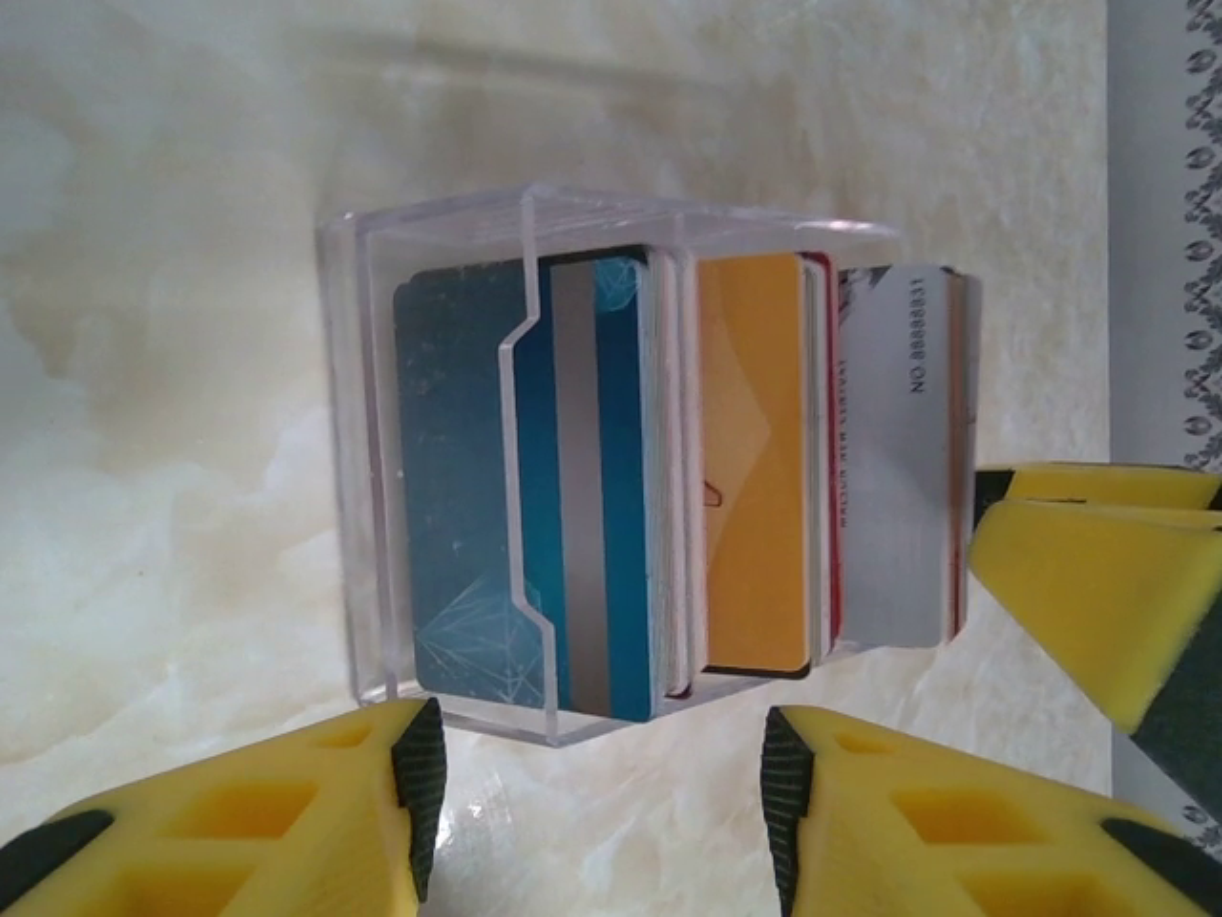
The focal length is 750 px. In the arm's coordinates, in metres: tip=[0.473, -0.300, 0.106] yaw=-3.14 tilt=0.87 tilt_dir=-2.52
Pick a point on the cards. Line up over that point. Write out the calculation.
Cards: at (755, 459)
Going straight down, the gripper lands at: (320, 628)
Error right in the picture ≈ 0.061 m
Error up in the picture ≈ 0.036 m
Picture right, in the arm's axes = (cos(yaw), sin(yaw)) = (cos(-3.14), sin(-3.14)) = (-1.000, -0.002)
Picture up, in the arm's axes = (-sin(yaw), cos(yaw)) = (0.002, -1.000)
Move = error right × picture right + error up × picture up = 0.061 × (-1.000, -0.002) + 0.036 × (0.002, -1.000) = (-0.061, -0.036) m
Target = tip + move = (0.473, -0.300) + (-0.061, -0.036) = (0.412, -0.336) m
Length of the move = √((-0.061)² + (-0.036)²) = 0.071 m
Already lined up (within 0.02 m)? 0.071 ≥ 0.02, so no
